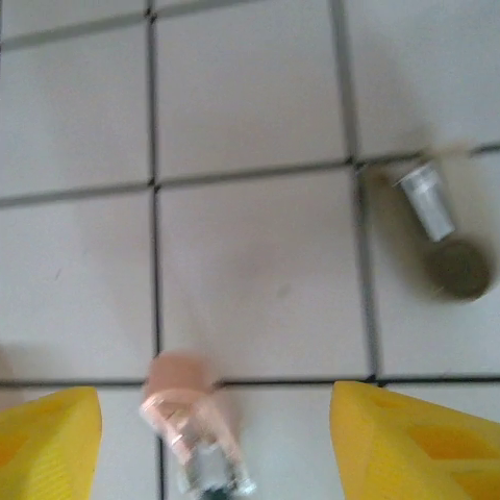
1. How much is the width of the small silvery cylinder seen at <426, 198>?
14 millimetres.
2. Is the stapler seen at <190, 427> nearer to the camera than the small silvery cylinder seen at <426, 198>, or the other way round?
The stapler.
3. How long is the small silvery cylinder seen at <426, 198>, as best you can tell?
35 millimetres.
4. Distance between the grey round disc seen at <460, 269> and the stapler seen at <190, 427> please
124 millimetres.
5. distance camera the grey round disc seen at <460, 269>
164 millimetres.
